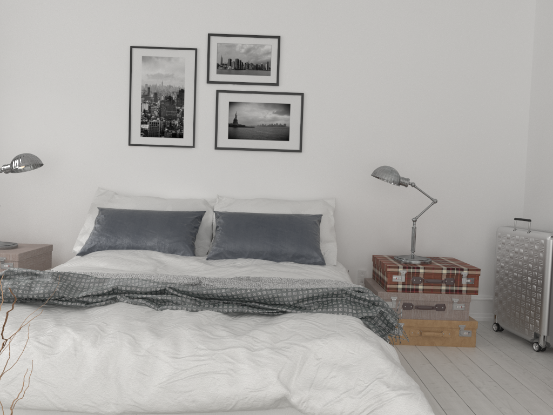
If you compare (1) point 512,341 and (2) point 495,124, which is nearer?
(1) point 512,341

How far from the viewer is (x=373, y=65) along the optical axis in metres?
3.94

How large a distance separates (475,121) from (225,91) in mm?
2081

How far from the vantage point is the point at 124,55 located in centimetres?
393

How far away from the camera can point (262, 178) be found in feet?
13.1

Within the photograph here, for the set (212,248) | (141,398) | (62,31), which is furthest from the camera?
(62,31)

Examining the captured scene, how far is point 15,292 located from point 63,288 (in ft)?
0.64

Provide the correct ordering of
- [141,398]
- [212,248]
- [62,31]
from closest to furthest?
[141,398], [212,248], [62,31]

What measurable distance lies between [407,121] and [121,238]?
8.00 feet

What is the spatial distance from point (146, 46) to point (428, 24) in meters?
2.32

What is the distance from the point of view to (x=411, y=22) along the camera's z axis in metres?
3.93

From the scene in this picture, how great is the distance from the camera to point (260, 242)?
3.32 m

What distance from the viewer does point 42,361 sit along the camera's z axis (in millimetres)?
1696

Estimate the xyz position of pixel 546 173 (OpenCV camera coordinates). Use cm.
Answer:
(208, -26, 369)

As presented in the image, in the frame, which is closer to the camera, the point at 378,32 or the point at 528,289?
the point at 528,289

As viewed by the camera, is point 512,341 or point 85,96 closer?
point 512,341

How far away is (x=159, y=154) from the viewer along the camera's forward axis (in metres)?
3.97

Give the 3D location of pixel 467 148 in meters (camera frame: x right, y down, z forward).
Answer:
(1.59, -0.49, 3.98)

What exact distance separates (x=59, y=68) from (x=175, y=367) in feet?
10.4

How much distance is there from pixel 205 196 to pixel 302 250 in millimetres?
1094

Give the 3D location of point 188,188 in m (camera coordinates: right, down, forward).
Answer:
(-0.73, -0.16, 3.98)

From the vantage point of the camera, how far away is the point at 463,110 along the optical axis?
3.97 meters

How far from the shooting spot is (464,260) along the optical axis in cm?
403
